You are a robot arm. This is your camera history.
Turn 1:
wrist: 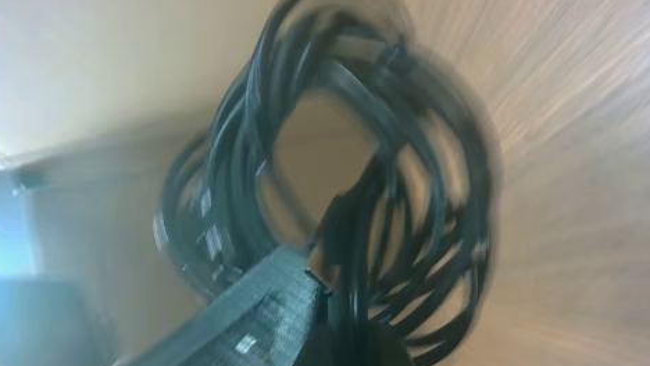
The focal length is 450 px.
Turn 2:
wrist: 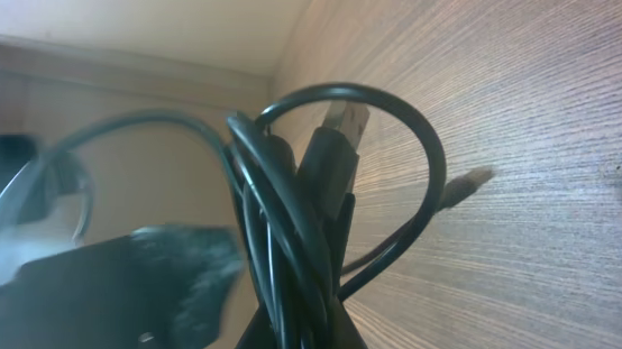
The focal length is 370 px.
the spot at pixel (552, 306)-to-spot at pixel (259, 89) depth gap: 818 mm.
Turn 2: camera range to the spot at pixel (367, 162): 406 mm.
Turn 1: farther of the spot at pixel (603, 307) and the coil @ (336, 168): The coil @ (336, 168).
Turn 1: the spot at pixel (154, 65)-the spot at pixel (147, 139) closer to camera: The spot at pixel (154, 65).
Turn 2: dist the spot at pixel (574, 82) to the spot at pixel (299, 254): 189 mm.
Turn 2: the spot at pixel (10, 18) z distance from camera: 796 mm.
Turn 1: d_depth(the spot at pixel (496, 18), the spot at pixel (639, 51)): 119 mm.
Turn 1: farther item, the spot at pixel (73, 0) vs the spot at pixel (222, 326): The spot at pixel (73, 0).
